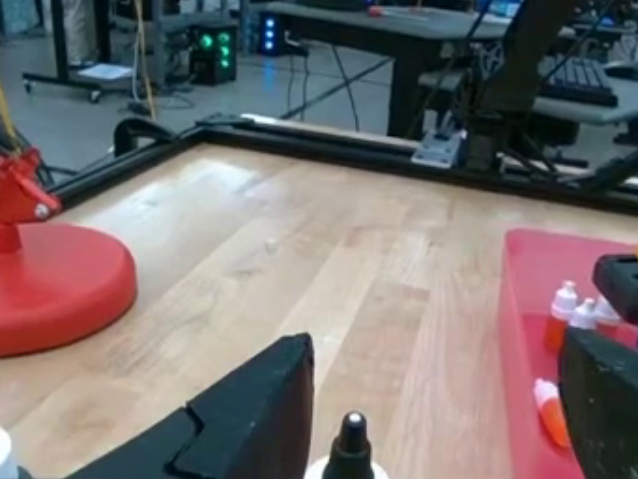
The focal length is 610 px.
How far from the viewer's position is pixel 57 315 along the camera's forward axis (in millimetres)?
403

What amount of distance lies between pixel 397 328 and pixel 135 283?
0.199 metres

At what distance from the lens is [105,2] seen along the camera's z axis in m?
4.237

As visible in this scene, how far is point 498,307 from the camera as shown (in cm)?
48.5

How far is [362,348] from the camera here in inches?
16.67

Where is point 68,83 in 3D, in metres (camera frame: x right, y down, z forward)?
(-1.660, -1.043, 4.207)

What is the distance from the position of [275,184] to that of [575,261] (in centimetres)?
38.8

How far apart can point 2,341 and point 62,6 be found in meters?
4.384

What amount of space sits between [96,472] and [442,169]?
0.743 m

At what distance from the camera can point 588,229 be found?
672 mm

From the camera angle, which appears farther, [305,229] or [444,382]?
[305,229]

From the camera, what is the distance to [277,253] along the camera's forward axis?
0.556m

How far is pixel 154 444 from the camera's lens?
0.222ft

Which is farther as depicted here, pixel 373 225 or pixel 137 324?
pixel 373 225

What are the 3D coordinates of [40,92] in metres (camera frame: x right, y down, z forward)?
(-1.886, -1.002, 4.310)

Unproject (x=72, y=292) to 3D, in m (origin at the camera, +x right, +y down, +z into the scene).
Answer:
(-0.164, 0.036, 0.421)

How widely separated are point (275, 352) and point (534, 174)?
74.5 cm

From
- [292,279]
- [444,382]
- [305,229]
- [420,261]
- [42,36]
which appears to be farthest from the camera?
[42,36]

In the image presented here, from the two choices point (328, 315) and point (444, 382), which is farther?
point (328, 315)

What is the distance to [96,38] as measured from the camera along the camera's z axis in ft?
14.265

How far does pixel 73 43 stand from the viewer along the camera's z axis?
170.25 inches

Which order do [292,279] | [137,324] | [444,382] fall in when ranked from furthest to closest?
[292,279] → [137,324] → [444,382]

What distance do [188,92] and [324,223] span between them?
424.0 cm
